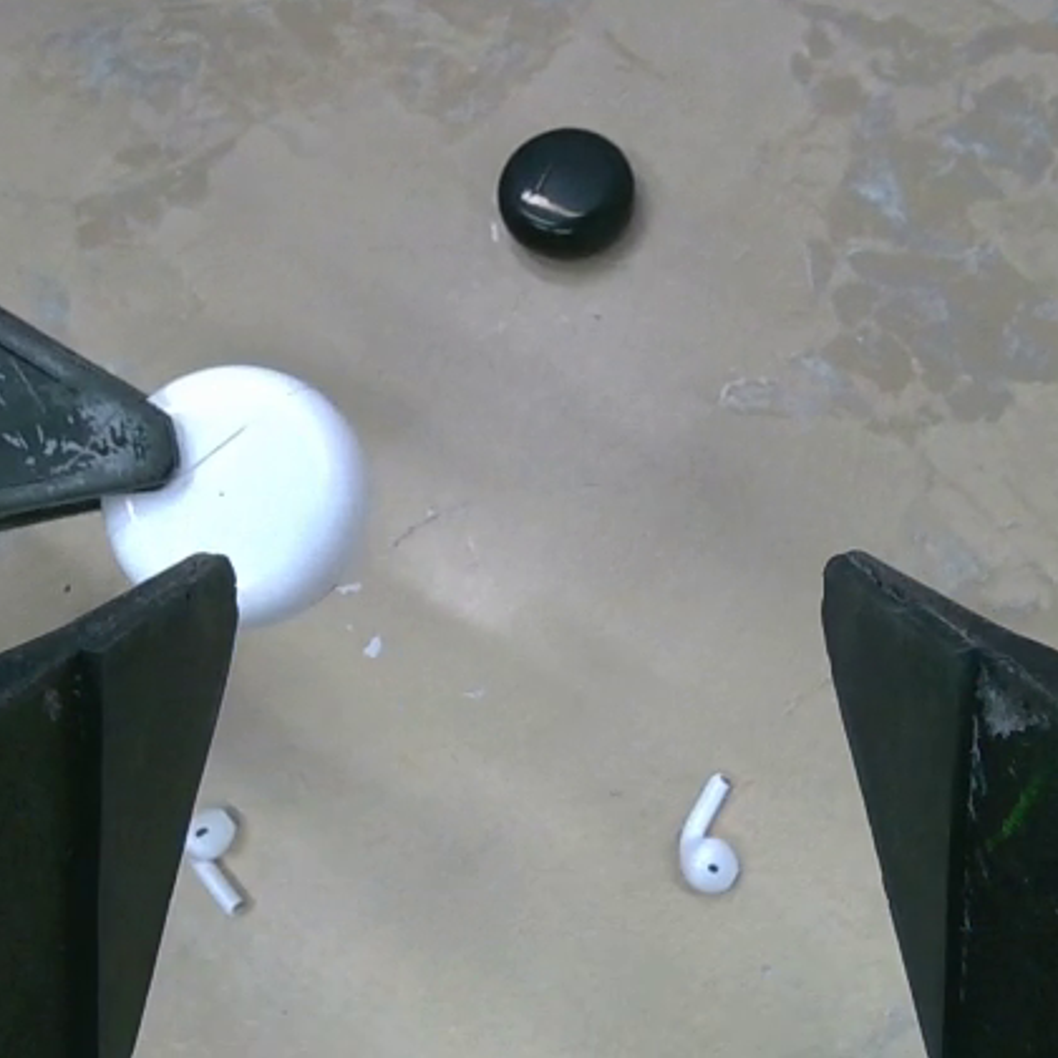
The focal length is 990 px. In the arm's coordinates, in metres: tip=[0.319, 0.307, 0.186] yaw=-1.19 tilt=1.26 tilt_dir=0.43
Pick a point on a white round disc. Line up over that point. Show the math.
White round disc: pixel (263, 492)
Where the gripper would land: (621, 714)
Gap right in the picture ≈ -0.051 m
Gap up in the picture ≈ 0.021 m
Picture right, in the arm's axes = (cos(yaw), sin(yaw)) = (cos(-1.19), sin(-1.19)) = (0.372, -0.928)
Picture up, in the arm's axes = (-sin(yaw), cos(yaw)) = (0.928, 0.372)
Move = gap right · picture right + gap up · picture up = -0.051 · (0.372, -0.928) + 0.021 · (0.928, 0.372) = (0.001, 0.055) m
Goal = tip + move = (0.319, 0.307) + (0.001, 0.055) = (0.320, 0.362) m
Distance to move = √(0.001² + 0.055²) = 0.055 m
Lined up to begin with (within 0.02 m)? 0.055 ≥ 0.02, so no
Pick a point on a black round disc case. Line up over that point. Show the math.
Black round disc case: pixel (565, 190)
Where the gripper would land: (621, 714)
Gap right in the picture ≈ -0.011 m
Gap up in the picture ≈ 0.176 m
Picture right, in the arm's axes = (cos(yaw), sin(yaw)) = (cos(-1.19), sin(-1.19)) = (0.372, -0.928)
Picture up, in the arm's axes = (-sin(yaw), cos(yaw)) = (0.928, 0.372)
Move = gap right · picture right + gap up · picture up = -0.011 · (0.372, -0.928) + 0.176 · (0.928, 0.372) = (0.159, 0.076) m
Goal = tip + move = (0.319, 0.307) + (0.159, 0.076) = (0.478, 0.383) m
Distance to move = √(0.159² + 0.076²) = 0.176 m
Lined up to begin with (within 0.02 m)? 0.176 ≥ 0.02, so no
